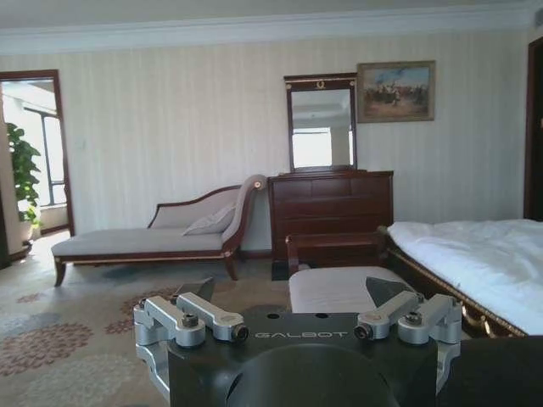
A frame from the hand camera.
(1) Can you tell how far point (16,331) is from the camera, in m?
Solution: about 2.03m
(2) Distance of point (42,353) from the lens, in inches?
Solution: about 70in
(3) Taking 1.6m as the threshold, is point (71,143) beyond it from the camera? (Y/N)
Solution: Y
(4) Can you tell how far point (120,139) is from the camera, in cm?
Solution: about 347cm
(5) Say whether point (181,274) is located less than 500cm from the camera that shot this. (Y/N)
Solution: Y
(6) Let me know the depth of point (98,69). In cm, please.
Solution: about 340cm
